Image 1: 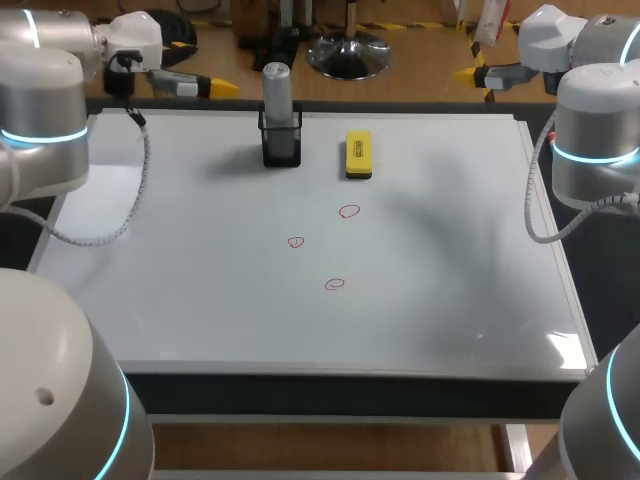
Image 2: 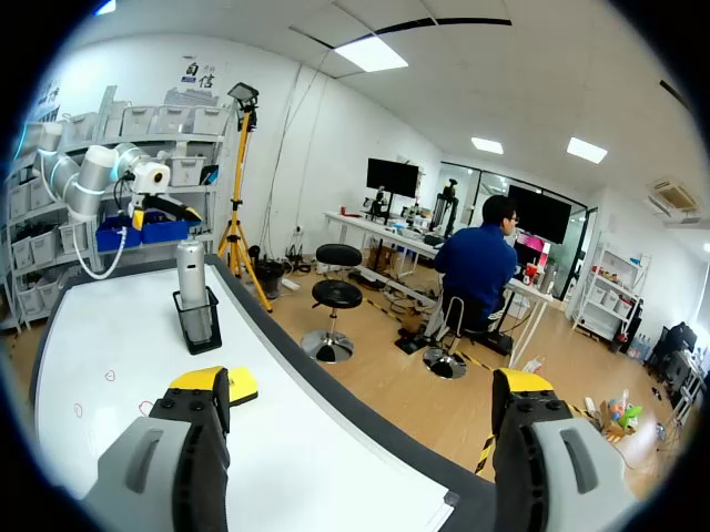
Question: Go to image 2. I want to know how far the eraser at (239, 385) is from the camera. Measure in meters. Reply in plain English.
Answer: The camera sees the eraser at (239, 385) at a depth of 0.28 metres.

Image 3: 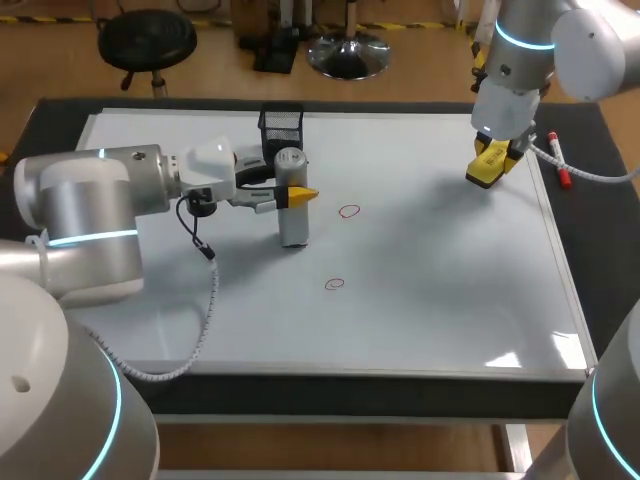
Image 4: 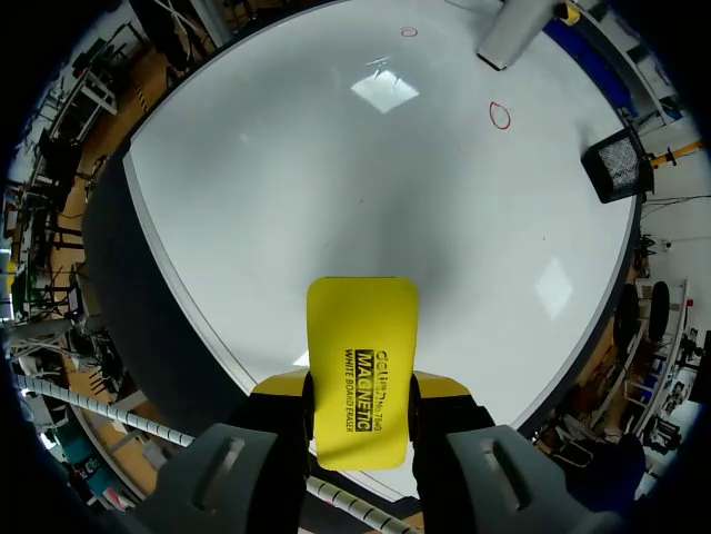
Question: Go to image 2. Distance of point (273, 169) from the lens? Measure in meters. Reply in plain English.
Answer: Seen from the camera, point (273, 169) lies at a depth of 2.41 metres.

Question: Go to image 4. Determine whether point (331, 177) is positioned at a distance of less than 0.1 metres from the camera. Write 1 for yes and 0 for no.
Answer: 0

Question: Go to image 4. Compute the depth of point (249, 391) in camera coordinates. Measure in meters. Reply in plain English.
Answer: From the lens, point (249, 391) is about 0.16 metres away.

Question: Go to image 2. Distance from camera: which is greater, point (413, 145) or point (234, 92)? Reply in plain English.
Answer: Comparing point (234, 92) and point (413, 145), the more distant object is point (413, 145).

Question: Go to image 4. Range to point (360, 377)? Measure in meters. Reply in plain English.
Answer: Point (360, 377) has a depth from the camera of 0.10 metres.

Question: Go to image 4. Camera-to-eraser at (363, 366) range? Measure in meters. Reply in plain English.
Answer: The distance between the lens and the eraser at (363, 366) is 0.10 metres.

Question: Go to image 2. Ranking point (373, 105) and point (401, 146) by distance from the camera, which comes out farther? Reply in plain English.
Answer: Of point (373, 105) and point (401, 146), the one farther from the camera is point (401, 146).

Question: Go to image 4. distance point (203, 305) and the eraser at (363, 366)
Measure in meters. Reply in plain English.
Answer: The vector from point (203, 305) to the eraser at (363, 366) has a length of 0.15 metres.

